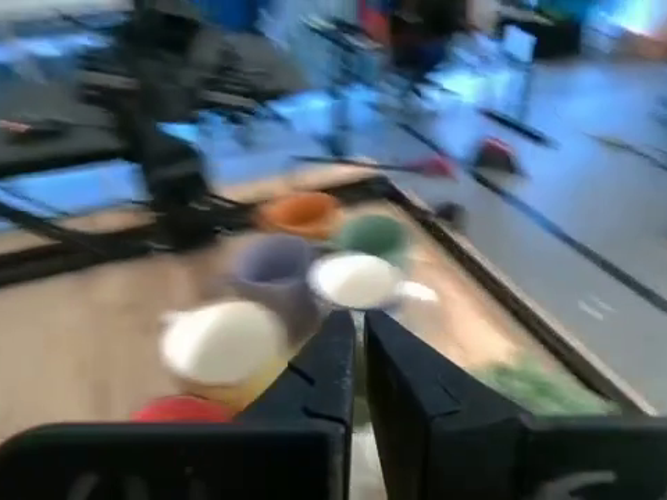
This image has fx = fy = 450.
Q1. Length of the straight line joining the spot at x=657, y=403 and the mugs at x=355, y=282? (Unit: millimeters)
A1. 1509

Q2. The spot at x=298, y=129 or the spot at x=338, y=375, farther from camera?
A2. spot at x=298, y=129

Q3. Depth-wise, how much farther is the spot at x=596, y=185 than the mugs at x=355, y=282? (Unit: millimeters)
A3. 2177

